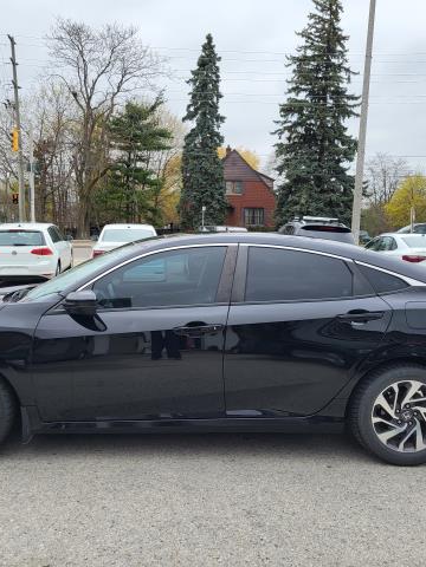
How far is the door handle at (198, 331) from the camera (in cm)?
332.0
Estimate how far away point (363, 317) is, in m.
3.323
